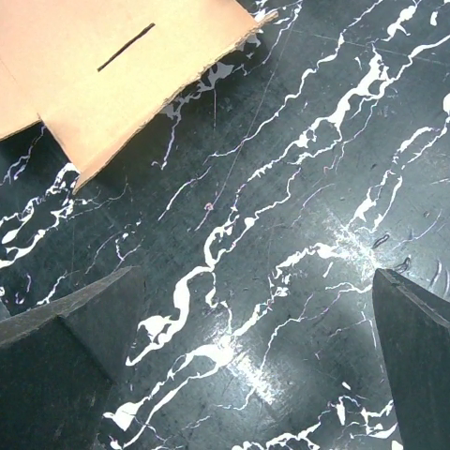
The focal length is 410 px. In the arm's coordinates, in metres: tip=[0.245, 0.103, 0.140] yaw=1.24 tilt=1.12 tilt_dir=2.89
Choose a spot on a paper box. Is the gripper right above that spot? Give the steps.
Paper box: at (75, 65)
Going straight down, the gripper lands at: (290, 301)
Offset right in the image ≈ -0.176 m
Offset up in the image ≈ 0.194 m
Image right, in the arm's axes = (cos(yaw), sin(yaw)) = (cos(1.24), sin(1.24)) = (0.325, 0.946)
Image up, in the arm's axes = (-sin(yaw), cos(yaw)) = (-0.946, 0.325)
Move = offset right * image right + offset up * image up = -0.176 * (0.325, 0.946) + 0.194 * (-0.946, 0.325) = (-0.241, -0.103) m
New position = tip + move = (0.245, 0.103) + (-0.241, -0.103) = (0.004, 0.000) m
Length of the move = sqrt((-0.241)^2 + (-0.103)^2) = 0.262 m
Lined up (within 0.02 m)? 0.262 >= 0.02, so no
